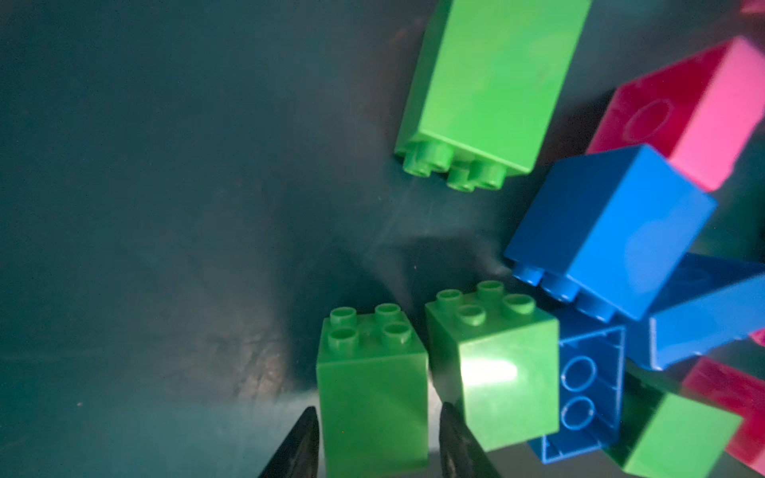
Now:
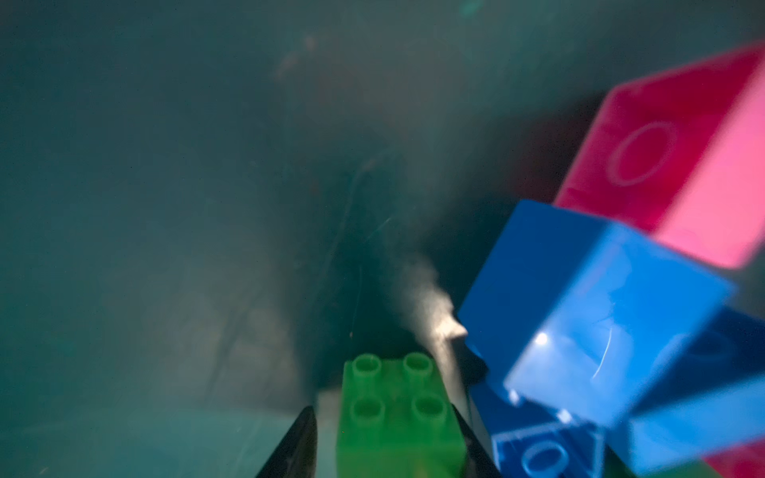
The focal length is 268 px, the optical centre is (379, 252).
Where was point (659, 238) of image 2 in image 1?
[672, 161]
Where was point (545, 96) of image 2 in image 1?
[578, 86]
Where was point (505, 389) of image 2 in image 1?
[563, 282]
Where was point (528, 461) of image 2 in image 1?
[568, 373]
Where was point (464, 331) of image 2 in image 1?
[509, 269]
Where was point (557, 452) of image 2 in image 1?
[590, 364]
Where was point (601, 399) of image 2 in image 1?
[632, 293]
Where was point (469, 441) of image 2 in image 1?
on the gripper
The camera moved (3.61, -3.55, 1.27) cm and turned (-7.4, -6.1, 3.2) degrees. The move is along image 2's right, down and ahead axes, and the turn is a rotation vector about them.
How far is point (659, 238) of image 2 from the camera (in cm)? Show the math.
Match in image 1: (672, 161)
Lens distortion: small
With the camera's turn undone = (672, 161) rotated by (7.4, 6.1, -3.2) degrees = (759, 83)
Parallax in y = 83 − 238 = -155 px
Pixels from centre = 83 − 252 = -169 px
Depth = (focal length × move down − pixels from centre × move ahead) ÷ parallax = (268 × (-3.55) − (-169) × 1.27) ÷ (-155) = (-951.4 − (-214.63)) ÷ (-155) = -736.77 ÷ (-155) = 4.8 cm
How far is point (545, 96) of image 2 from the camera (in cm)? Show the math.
Match in image 1: (578, 86)
Lens distortion: small, but non-square pixels can throw off triangulation
Depth ≈ 6.9 cm
